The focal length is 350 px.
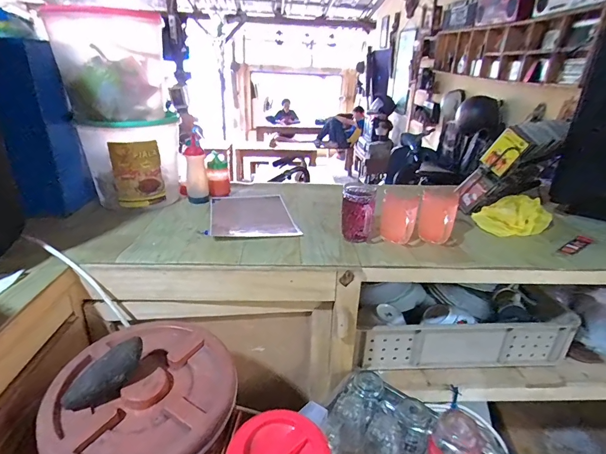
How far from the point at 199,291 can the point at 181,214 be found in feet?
0.95

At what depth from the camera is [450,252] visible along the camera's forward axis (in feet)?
2.52

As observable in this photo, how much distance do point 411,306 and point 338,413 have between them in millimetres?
478

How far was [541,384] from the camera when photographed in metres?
0.86

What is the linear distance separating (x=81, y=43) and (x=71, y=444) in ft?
2.53

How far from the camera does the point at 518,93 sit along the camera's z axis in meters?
2.02

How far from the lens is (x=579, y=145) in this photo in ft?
2.86

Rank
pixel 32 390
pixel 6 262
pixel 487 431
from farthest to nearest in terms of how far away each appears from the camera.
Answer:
pixel 487 431 → pixel 6 262 → pixel 32 390

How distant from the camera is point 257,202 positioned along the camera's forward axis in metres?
1.01

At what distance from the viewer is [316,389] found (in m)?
0.83

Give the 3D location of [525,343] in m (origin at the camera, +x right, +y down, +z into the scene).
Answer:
(0.554, 0.289, 0.876)

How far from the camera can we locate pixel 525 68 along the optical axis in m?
1.73

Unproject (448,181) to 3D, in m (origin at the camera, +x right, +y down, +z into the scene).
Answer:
(1.089, -0.340, 2.639)

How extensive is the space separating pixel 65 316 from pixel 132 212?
376mm

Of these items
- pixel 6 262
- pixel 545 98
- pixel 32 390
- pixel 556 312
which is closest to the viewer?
pixel 32 390

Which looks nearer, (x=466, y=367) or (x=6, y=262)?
(x=6, y=262)

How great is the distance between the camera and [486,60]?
2.23 metres

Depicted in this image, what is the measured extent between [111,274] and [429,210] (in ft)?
2.23

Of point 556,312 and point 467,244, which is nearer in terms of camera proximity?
point 467,244

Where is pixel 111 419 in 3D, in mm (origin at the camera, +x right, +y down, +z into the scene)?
(-270, 272, 497)

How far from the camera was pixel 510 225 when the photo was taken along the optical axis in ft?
2.83

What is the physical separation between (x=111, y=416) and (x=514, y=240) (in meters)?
0.87

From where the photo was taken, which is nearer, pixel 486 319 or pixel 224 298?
pixel 224 298
